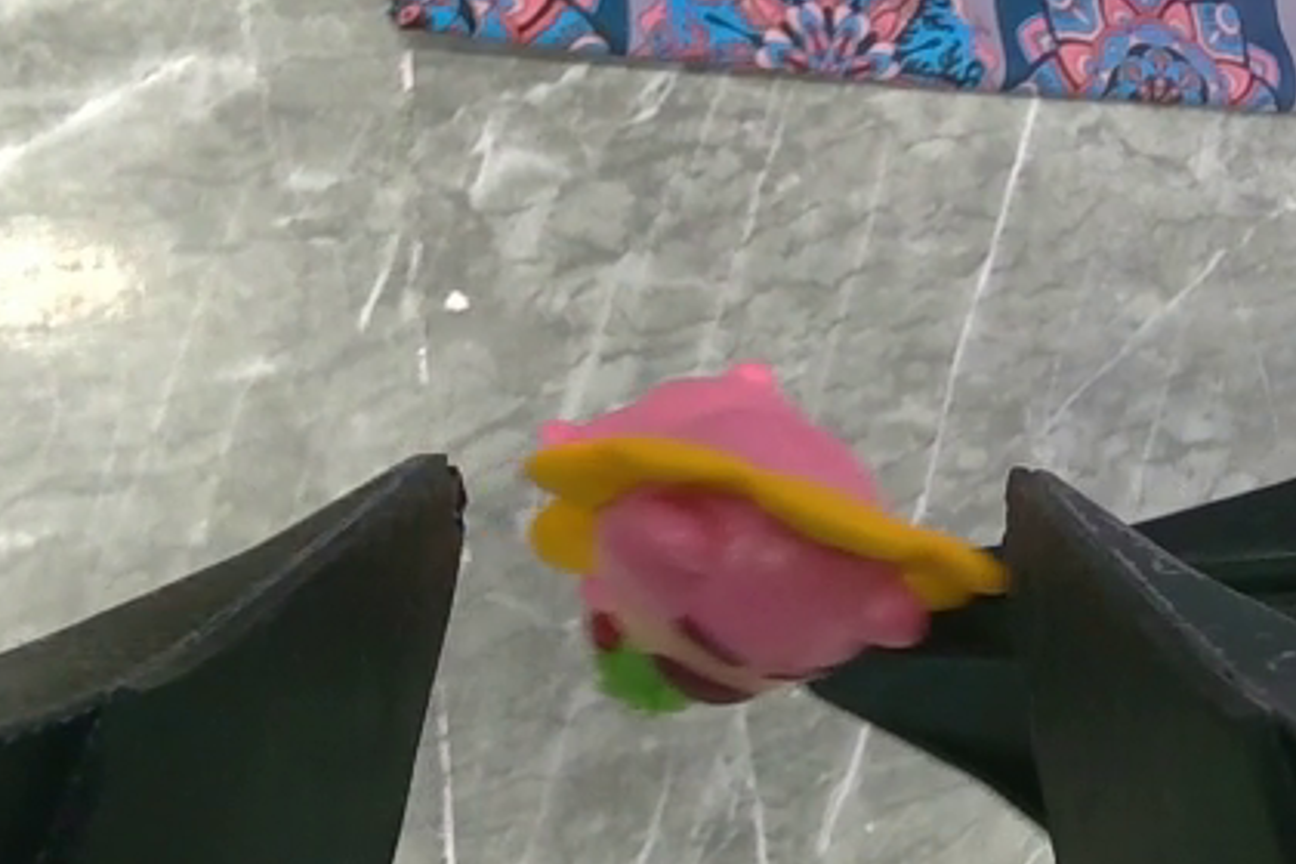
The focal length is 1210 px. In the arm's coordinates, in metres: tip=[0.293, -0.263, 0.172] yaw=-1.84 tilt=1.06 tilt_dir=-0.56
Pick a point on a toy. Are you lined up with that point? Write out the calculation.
Toy: at (726, 538)
Where the gripper would land if lowered vertically: (731, 490)
Gap right in the picture ≈ -0.008 m
Gap up in the picture ≈ -0.005 m
Picture right, in the arm's axes = (cos(yaw), sin(yaw)) = (cos(-1.84), sin(-1.84)) = (-0.266, -0.964)
Picture up, in the arm's axes = (-sin(yaw), cos(yaw)) = (0.964, -0.266)
Move = gap right · picture right + gap up · picture up = -0.008 · (-0.266, -0.964) + (-0.005) · (0.964, -0.266) = (-0.003, 0.009) m
Goal = tip + move = (0.293, -0.263) + (-0.003, 0.009) = (0.290, -0.254) m
Length of the move = √((-0.003)² + 0.009²) = 0.009 m
Lined up (within 0.02 m)? 0.009 < 0.02, so yes
